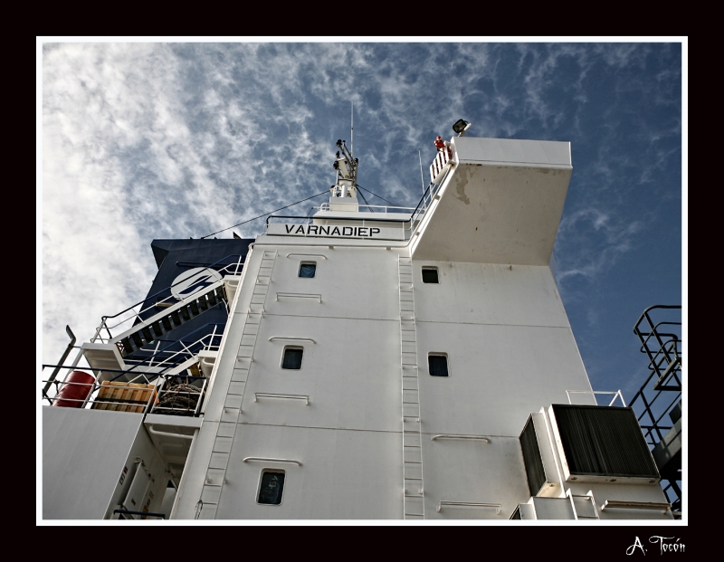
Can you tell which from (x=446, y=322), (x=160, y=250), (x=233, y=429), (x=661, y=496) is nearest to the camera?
(x=661, y=496)

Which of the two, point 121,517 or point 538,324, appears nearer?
point 121,517

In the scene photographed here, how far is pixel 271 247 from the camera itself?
15.0 meters

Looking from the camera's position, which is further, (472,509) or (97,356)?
(97,356)

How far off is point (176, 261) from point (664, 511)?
23.9 meters

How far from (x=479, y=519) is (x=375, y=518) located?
1.89 m

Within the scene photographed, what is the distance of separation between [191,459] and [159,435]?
1.06m

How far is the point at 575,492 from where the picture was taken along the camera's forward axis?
8750 mm

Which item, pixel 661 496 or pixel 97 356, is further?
pixel 97 356

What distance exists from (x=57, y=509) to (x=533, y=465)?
8502 mm

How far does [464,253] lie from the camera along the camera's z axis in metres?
14.5

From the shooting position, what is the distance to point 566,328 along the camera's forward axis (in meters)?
13.0

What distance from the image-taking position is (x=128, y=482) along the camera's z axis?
1009cm

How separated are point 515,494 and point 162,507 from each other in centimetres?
814

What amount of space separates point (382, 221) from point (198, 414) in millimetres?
9524

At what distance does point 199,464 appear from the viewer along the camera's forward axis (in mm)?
10148

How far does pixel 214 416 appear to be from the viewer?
431 inches

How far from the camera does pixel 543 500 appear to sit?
8.46 meters

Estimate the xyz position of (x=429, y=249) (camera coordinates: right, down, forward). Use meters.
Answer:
(1.86, -0.87, 14.46)

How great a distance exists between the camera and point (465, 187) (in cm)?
1354

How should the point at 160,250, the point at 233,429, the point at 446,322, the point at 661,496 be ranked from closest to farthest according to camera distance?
the point at 661,496
the point at 233,429
the point at 446,322
the point at 160,250

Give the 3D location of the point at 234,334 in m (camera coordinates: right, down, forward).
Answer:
(-3.06, 1.28, 12.62)

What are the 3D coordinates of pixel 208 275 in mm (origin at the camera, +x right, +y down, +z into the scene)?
(-5850, -207, 20016)
